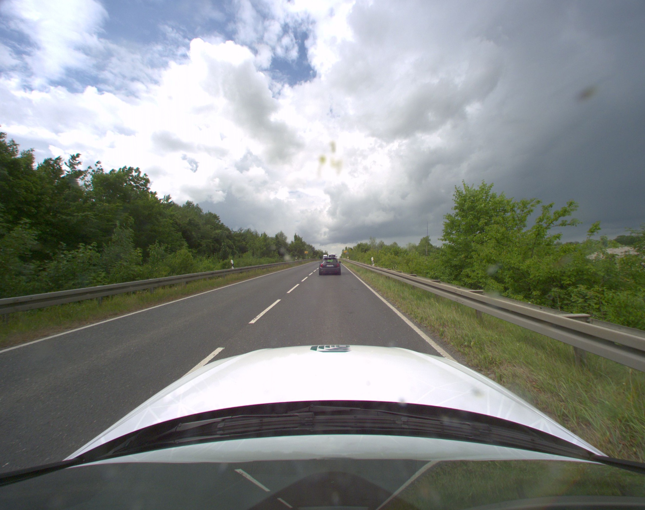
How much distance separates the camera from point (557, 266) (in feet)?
19.7

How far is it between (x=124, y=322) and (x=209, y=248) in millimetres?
44168

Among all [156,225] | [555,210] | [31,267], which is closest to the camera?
[555,210]

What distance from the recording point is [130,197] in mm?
20001

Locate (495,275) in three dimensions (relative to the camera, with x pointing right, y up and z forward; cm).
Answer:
(580, -73, 832)

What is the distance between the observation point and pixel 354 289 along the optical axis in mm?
10605

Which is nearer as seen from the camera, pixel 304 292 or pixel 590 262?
pixel 590 262

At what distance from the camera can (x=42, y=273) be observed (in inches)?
317

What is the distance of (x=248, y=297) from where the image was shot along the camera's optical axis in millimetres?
9177

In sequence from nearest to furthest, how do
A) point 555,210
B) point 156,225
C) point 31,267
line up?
point 555,210 < point 31,267 < point 156,225

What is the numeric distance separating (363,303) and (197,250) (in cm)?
3271

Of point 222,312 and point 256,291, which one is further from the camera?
point 256,291

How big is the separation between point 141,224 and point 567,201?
26866 mm

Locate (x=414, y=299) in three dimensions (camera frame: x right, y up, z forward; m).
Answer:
(2.49, -1.29, 6.85)

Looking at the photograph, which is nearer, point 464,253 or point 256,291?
point 464,253

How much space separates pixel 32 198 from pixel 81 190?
3.41 meters

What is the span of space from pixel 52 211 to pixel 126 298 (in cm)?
1220

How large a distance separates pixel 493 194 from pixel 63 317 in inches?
554

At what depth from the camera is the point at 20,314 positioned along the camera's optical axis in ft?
17.7

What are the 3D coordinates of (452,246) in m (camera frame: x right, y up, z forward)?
(5.55, 0.29, 10.65)

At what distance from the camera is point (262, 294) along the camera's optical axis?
32.3 feet

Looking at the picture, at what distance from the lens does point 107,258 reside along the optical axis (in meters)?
10.5

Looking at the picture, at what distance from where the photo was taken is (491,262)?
657 cm
